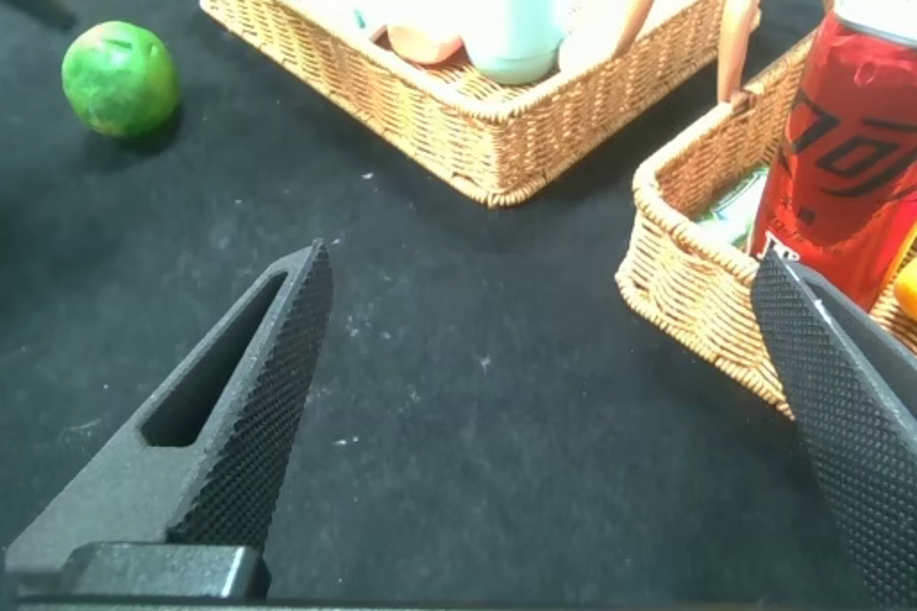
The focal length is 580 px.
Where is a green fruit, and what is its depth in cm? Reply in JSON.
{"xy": [118, 74], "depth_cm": 36.6}
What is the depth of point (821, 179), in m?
0.198
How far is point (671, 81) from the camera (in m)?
0.402
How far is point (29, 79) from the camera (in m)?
0.456
